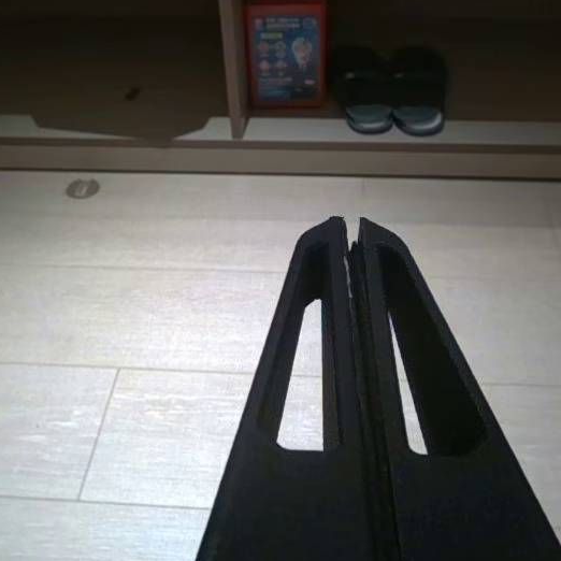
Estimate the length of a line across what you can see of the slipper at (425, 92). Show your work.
Actual size ~ 9.5 cm
Endpoints: (392, 92), (445, 92)
Apparent size = 445 - 392 = 53 px
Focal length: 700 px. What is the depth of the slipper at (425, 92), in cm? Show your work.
Depth = focal length * actual size / apparent size = 700 * 9.5 / 53 = 125.5 cm
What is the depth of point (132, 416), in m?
0.893
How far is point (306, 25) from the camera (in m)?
1.180
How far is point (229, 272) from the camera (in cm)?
108.0
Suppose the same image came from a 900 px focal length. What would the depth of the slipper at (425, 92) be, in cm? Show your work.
Depth = focal length * actual size / apparent size = 900 * 9.5 / 53 = 161.3 cm
